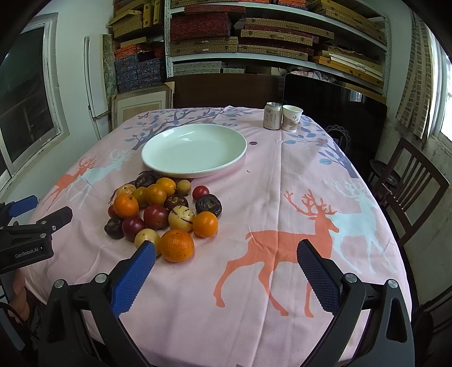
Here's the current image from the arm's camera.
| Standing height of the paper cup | 0.089 m |
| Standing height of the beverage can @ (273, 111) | 0.092 m |
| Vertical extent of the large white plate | 0.034 m |
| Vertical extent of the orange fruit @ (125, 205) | 0.042 m |
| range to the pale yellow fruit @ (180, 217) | 0.239 m |
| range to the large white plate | 0.431 m |
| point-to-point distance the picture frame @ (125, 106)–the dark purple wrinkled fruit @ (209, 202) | 1.516 m |
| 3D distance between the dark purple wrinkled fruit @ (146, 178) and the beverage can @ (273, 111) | 0.445 m |
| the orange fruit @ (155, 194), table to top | 0.039 m |
